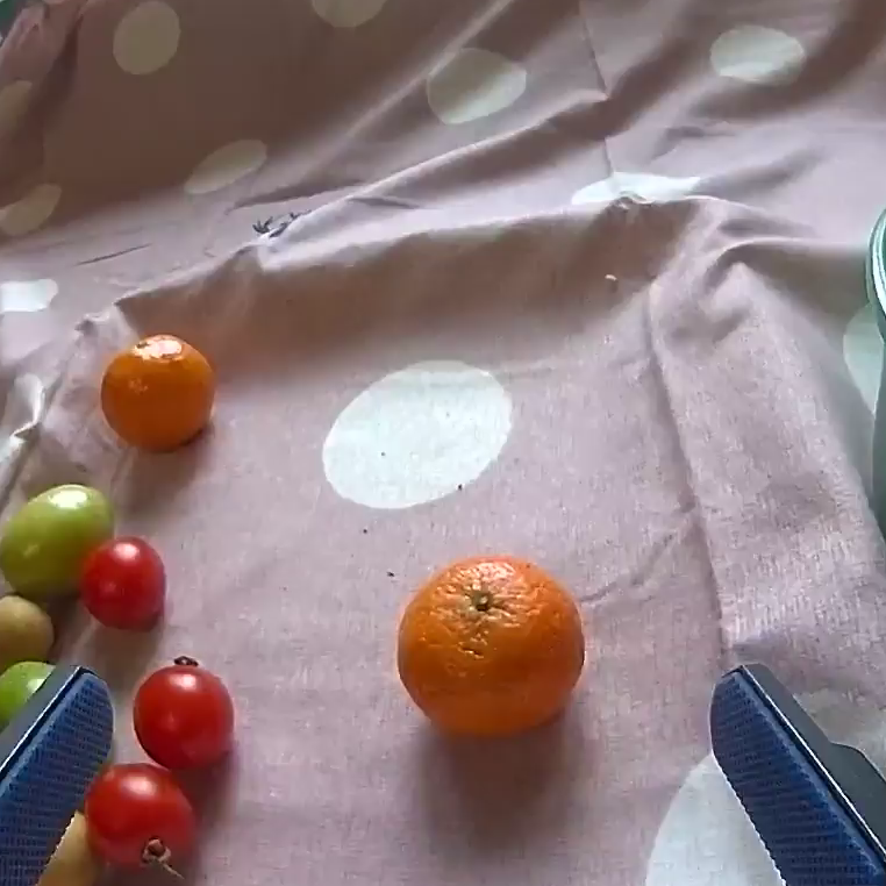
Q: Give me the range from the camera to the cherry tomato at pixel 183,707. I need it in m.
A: 0.169
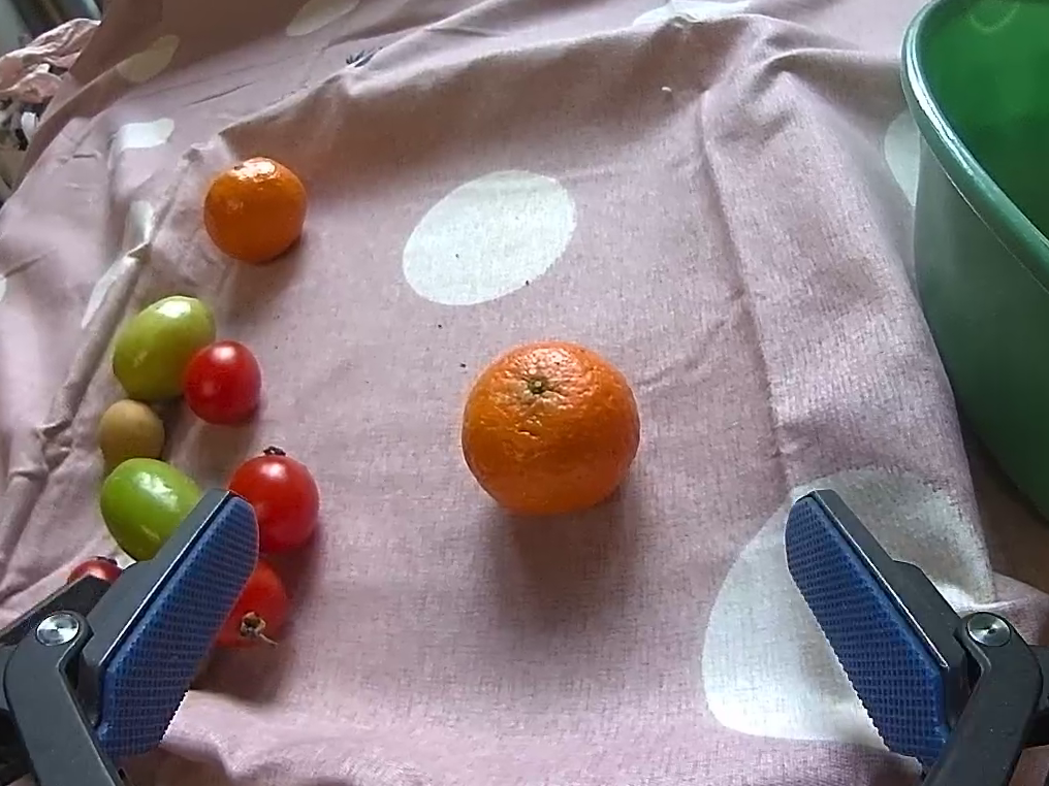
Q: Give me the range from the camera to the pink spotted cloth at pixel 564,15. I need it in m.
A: 0.344
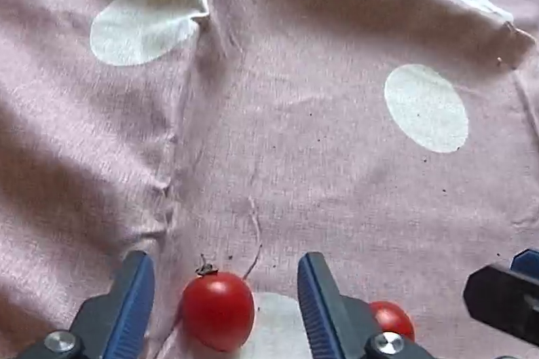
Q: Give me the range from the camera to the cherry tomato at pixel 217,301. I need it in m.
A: 0.141
